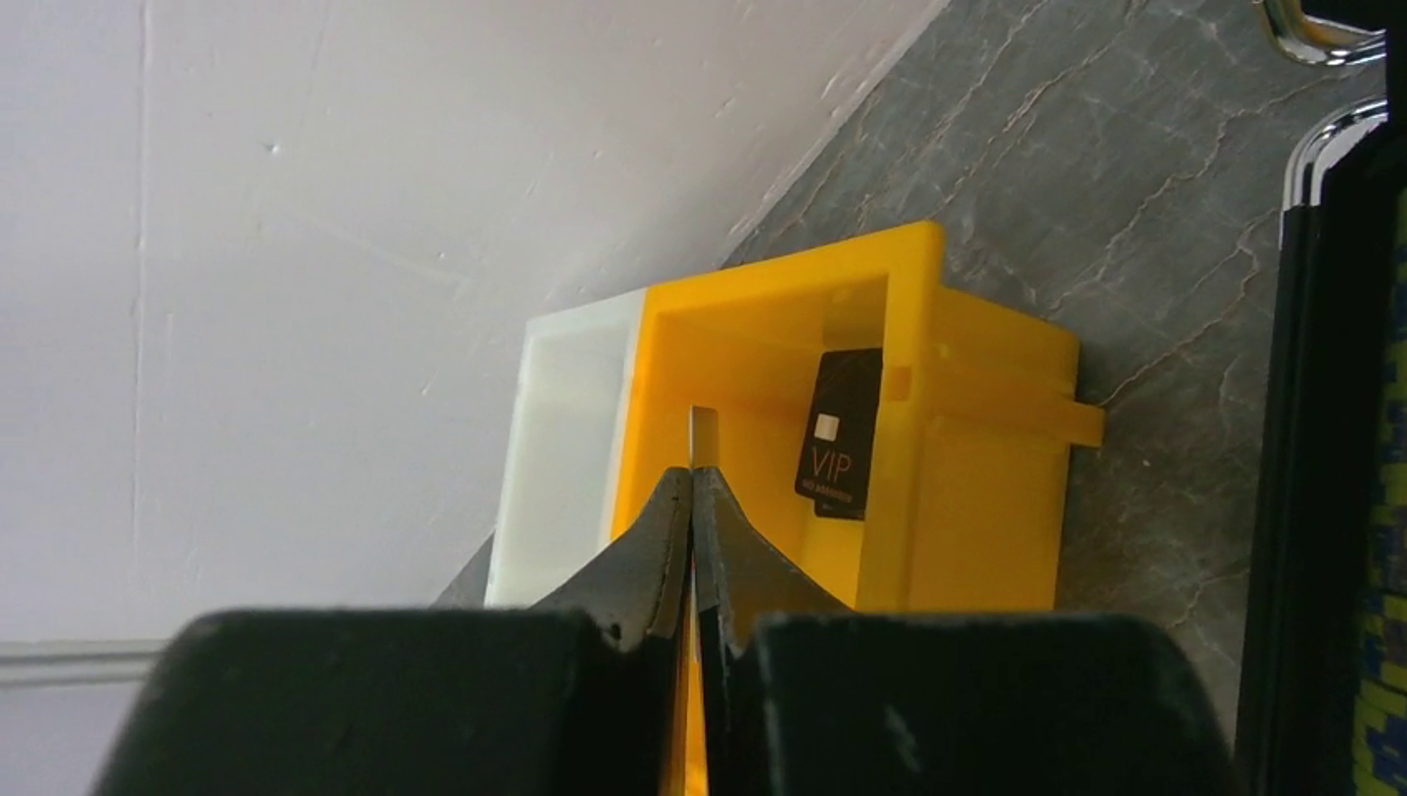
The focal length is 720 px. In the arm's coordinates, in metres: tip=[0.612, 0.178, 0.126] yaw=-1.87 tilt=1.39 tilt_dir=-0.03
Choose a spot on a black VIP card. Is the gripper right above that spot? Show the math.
Black VIP card: pixel (842, 433)
Where the gripper would land: (1009, 535)
Error right in the image ≈ -0.048 m
Error up in the image ≈ 0.041 m
Image right, in the arm's axes = (cos(yaw), sin(yaw)) = (cos(-1.87), sin(-1.87)) = (-0.295, -0.956)
Image up, in the arm's axes = (-sin(yaw), cos(yaw)) = (0.956, -0.295)
Move = error right × image right + error up × image up = -0.048 × (-0.295, -0.956) + 0.041 × (0.956, -0.295) = (0.053, 0.034) m
Target = tip + move = (0.612, 0.178) + (0.053, 0.034) = (0.665, 0.212) m
Length of the move = √(0.053² + 0.034²) = 0.063 m
Lined up (within 0.02 m)? 0.063 ≥ 0.02, so no
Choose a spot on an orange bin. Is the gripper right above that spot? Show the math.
Orange bin: pixel (979, 481)
Where the gripper would land: (1009, 535)
Error right in the image ≈ 0.027 m, after correcting for the viewing angle (in raw pixels, the point is left of the landing spot)
Error up in the image ≈ 0.003 m
Image right, in the arm's axes = (cos(yaw), sin(yaw)) = (cos(-1.87), sin(-1.87)) = (-0.295, -0.956)
Image up, in the arm's axes = (-sin(yaw), cos(yaw)) = (0.956, -0.295)
Move = error right × image right + error up × image up = 0.027 × (-0.295, -0.956) + 0.003 × (0.956, -0.295) = (-0.005, -0.027) m
Target = tip + move = (0.612, 0.178) + (-0.005, -0.027) = (0.607, 0.151) m
Length of the move = √((-0.005)² + (-0.027)²) = 0.027 m
Lined up (within 0.02 m)? 0.027 ≥ 0.02, so no
